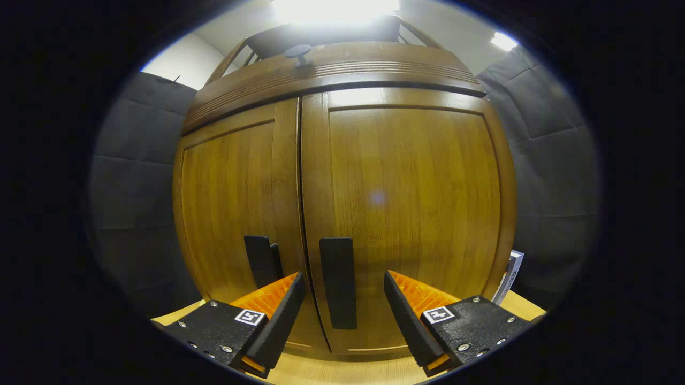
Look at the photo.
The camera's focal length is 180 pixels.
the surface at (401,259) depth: 7 in
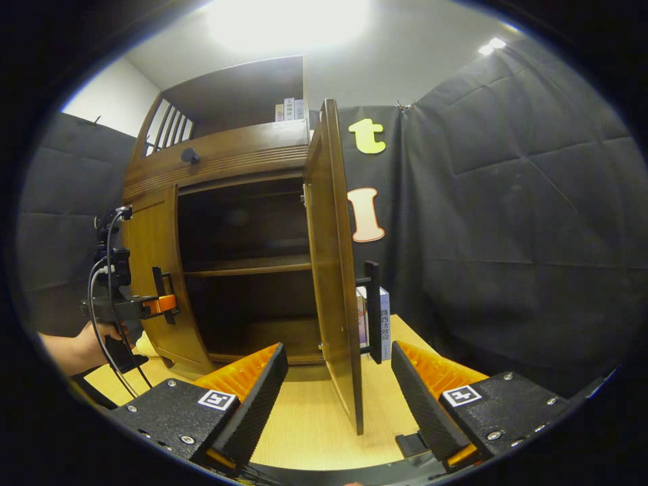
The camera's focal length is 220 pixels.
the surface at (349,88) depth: 46 in
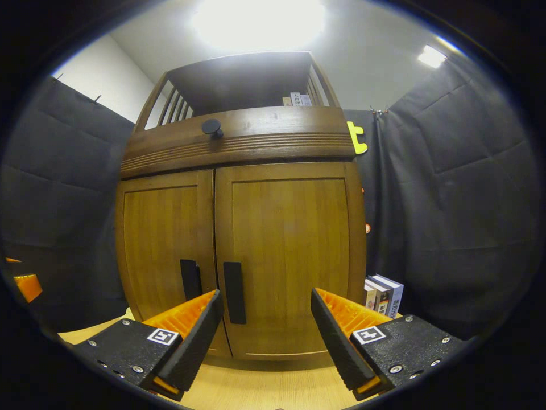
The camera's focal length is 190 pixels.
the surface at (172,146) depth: 14 in
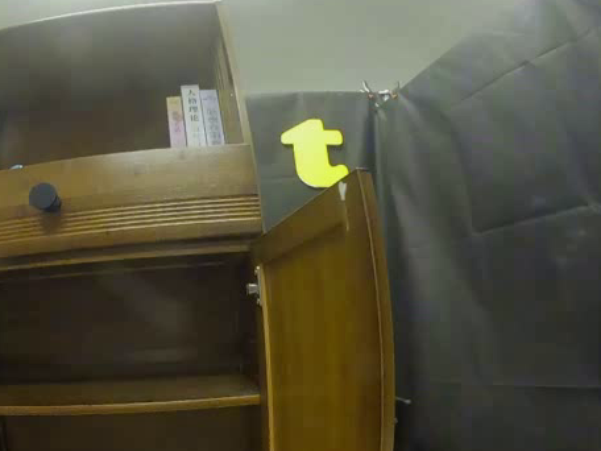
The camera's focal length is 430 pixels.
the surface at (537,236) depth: 31 in
